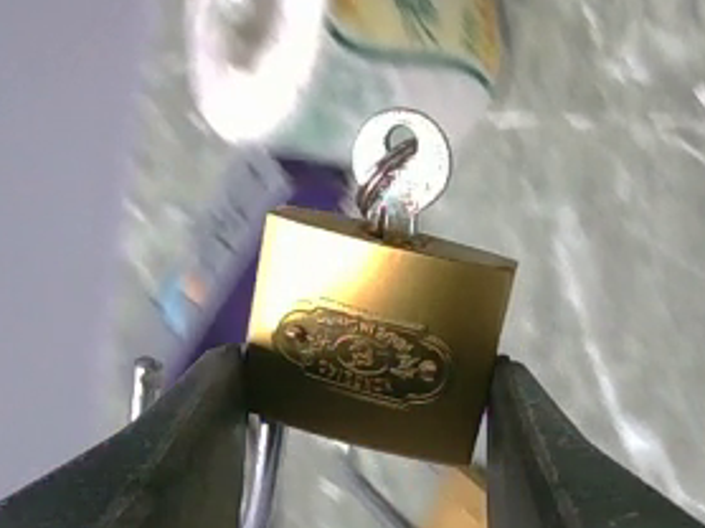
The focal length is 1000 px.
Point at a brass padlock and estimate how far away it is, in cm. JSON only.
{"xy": [376, 318], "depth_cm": 14.1}
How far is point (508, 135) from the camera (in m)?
0.409
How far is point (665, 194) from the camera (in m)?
0.348
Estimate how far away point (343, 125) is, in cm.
38.4
